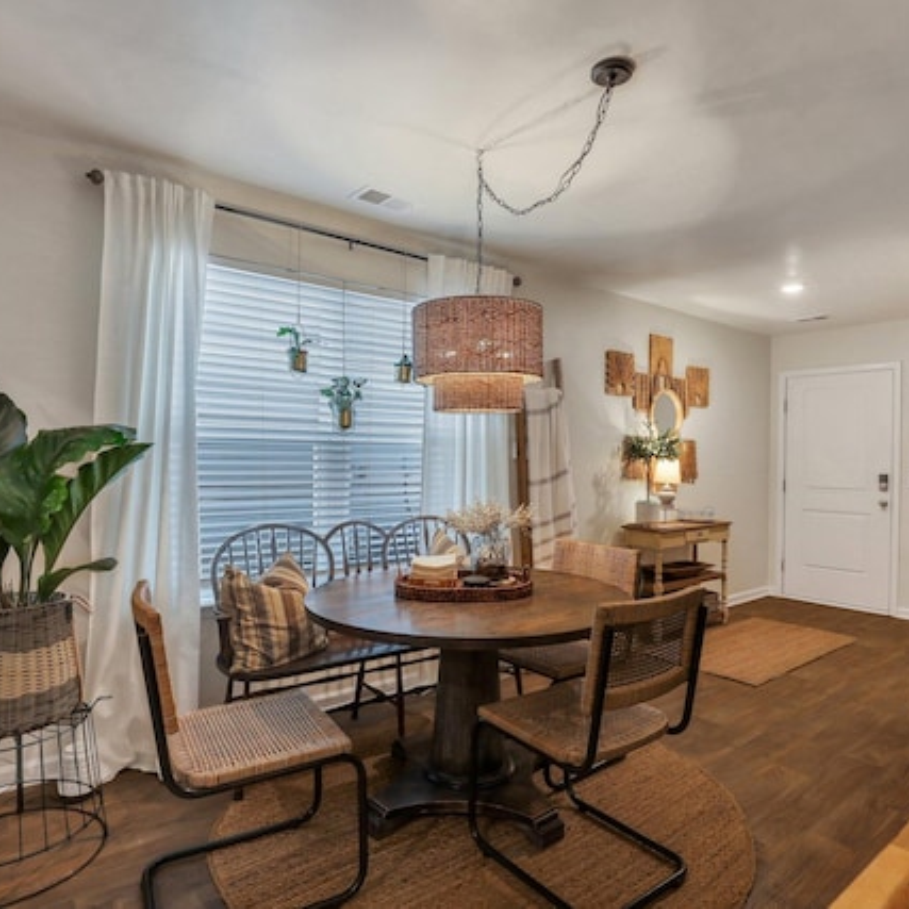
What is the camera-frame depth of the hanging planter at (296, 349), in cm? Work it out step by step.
Edge pixels: (288, 325), (306, 374)
Actual span parallel to the image plane ~ 25.0 cm
Apparent span = sqrt((306 - 288)**2 + (374 - 325)**2) = 52 px
Focal length ~ 660 px
Depth = focal length * actual span / apparent span = 660 * 25.0 / 52 = 317.3 cm
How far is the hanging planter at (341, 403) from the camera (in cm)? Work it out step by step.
Edge pixels: (344, 374), (344, 431)
Actual span parallel to the image plane ~ 28.6 cm
Apparent span = 431 - 374 = 57 px
Depth = focal length * actual span / apparent span = 660 * 28.6 / 57 = 331.2 cm
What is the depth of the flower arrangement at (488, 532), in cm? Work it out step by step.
Edge pixels: (445, 522), (532, 522)
Actual span parallel to the image plane ~ 34.2 cm
Apparent span = 532 - 445 = 87 px
Depth = focal length * actual span / apparent span = 660 * 34.2 / 87 = 259.4 cm
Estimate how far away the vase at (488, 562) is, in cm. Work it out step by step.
Edge pixels: (491, 537), (492, 581)
Actual span parallel to the image plane ~ 17.2 cm
Apparent span = sqrt((492 - 491)**2 + (581 - 537)**2) = 44 px
Depth = focal length * actual span / apparent span = 660 * 17.2 / 44 = 258.0 cm
